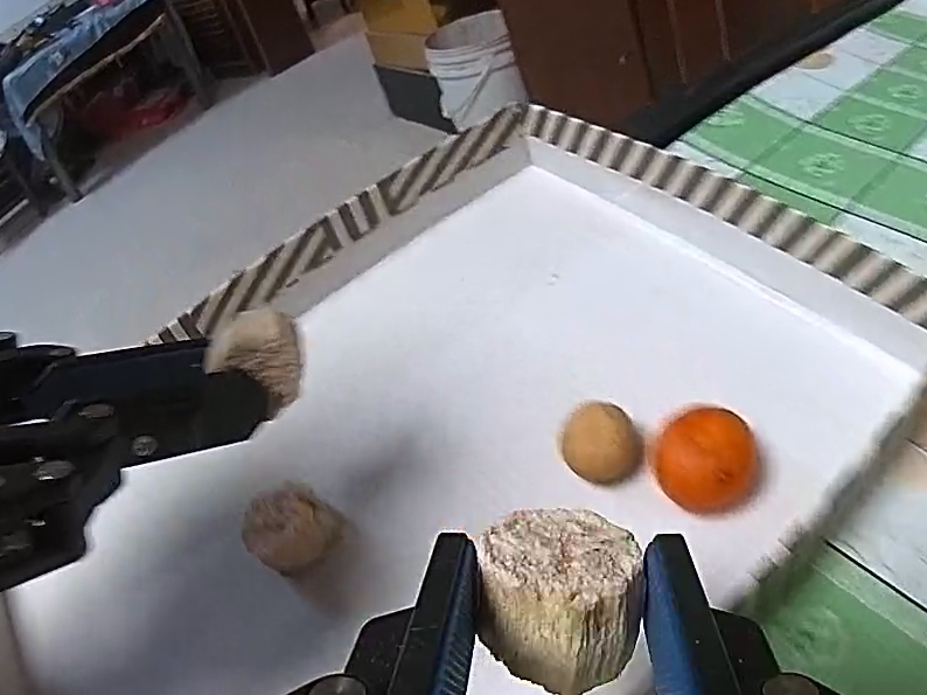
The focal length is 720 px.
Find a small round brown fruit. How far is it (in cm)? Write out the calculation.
Location: (601, 444)
Edges: (571, 414), (630, 474)
Apparent size = √((630 − 571)² + (474 − 414)²) = 84 px
Physical size ≈ 2.5 cm
Distance = focal length × physical size / apparent size = 720 × 2.5 / 84 = 21.4 cm
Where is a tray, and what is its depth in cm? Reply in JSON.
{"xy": [543, 265], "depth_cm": 29.9}
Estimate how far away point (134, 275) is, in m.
2.147
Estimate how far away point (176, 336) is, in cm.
26.7
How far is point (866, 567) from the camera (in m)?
0.189
